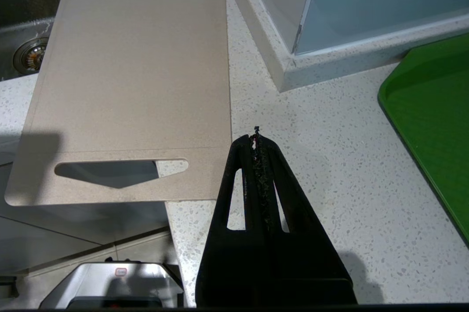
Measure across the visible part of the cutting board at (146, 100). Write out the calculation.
Physical size: about 25.0 cm
Opposite edges: (31, 100), (229, 100)
Size in the image = 229 - 31 = 198 px
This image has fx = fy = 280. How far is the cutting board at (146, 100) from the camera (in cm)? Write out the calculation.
Distance from the camera = focal length * physical size / size in the image = 280 * 25.0 / 198 = 35.4 cm
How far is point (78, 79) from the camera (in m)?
0.37
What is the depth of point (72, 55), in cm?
38.6
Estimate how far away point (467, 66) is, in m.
0.36
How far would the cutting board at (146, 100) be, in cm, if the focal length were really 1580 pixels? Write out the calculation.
Distance from the camera = focal length * physical size / size in the image = 1580 * 25.0 / 198 = 199.5 cm
